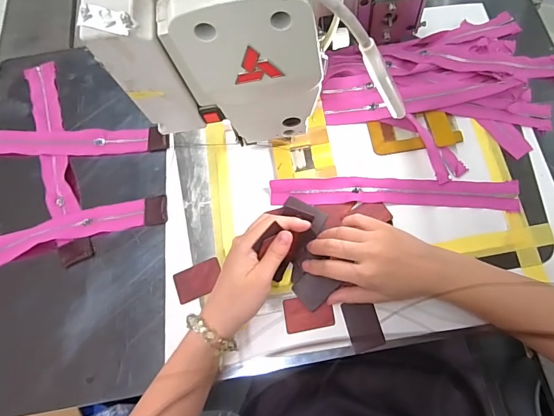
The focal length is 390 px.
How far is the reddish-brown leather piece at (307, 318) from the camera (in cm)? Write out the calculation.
Opposite edges: (284, 316), (334, 316)
Physical span ~ 5.4 cm
Span in pixels = 334 - 284 = 50 px
Depth = focal length * physical span / span in pixels = 390 * 5.4 / 50 = 42.1 cm
